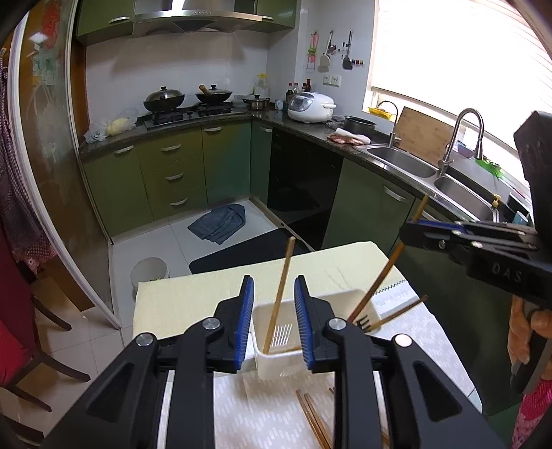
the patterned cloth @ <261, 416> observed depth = 23.1cm
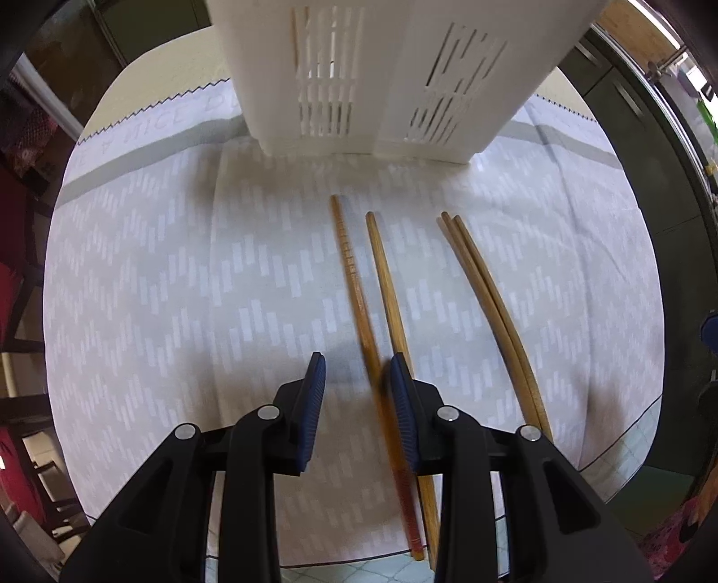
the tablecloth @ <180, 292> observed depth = 12.7cm
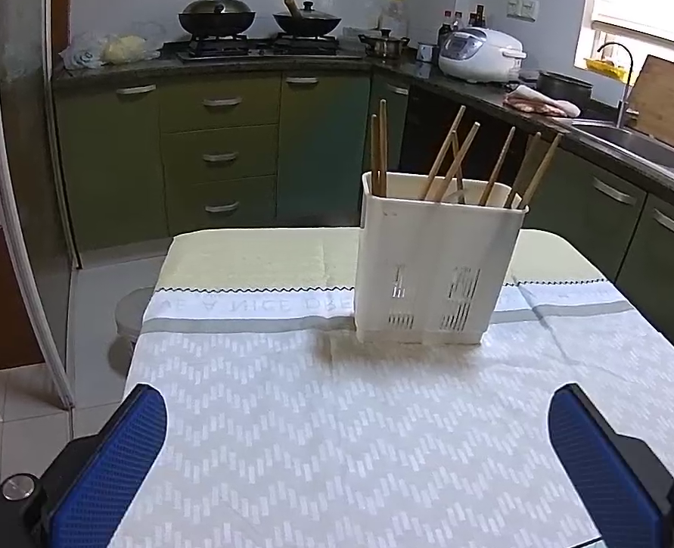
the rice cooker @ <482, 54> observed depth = 149.1cm
